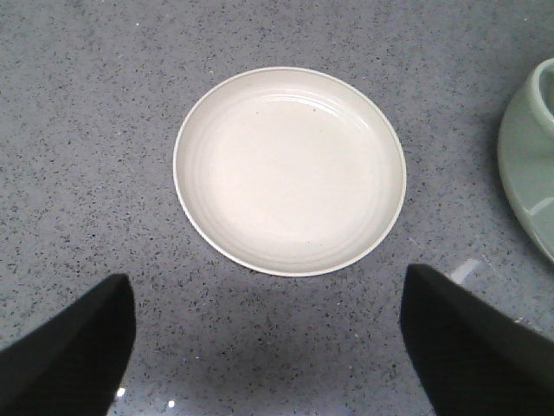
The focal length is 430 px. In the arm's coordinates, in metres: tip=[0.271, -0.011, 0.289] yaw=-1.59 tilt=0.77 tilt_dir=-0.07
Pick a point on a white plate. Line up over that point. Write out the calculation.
White plate: pixel (289, 165)
Spot straight below the gripper: (245, 340)
Gap right in the image ≈ 0.036 m
Gap up in the image ≈ 0.147 m
Image right, in the arm's axes = (cos(yaw), sin(yaw)) = (cos(-1.59), sin(-1.59)) = (-0.019, -1.000)
Image up, in the arm's axes = (-sin(yaw), cos(yaw)) = (1.000, -0.019)
Move = gap right × image right + gap up × image up = 0.036 × (-0.019, -1.000) + 0.147 × (1.000, -0.019) = (0.146, -0.039) m
Goal = tip + move = (0.271, -0.011) + (0.146, -0.039) = (0.417, -0.050) m
Distance to move = √(0.146² + (-0.039)²) = 0.151 m
Lined up before moving (within 0.02 m)? 0.151 ≥ 0.02, so no
